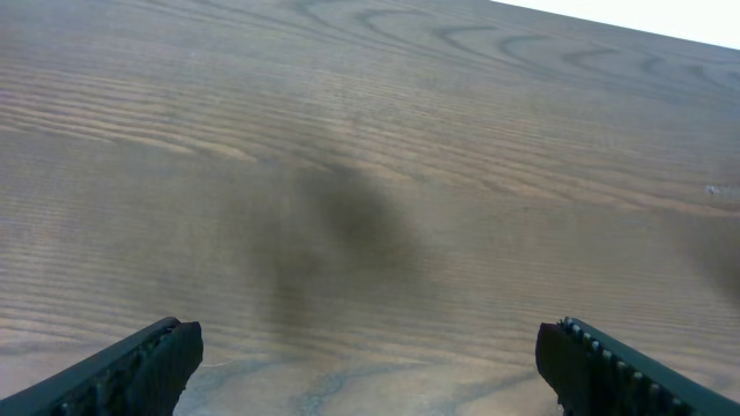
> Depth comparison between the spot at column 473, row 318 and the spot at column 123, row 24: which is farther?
The spot at column 123, row 24.
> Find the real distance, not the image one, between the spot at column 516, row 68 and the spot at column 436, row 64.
~11.7 cm.
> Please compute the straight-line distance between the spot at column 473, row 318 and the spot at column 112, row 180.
~35.8 cm.
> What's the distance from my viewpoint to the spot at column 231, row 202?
~35.6 cm.
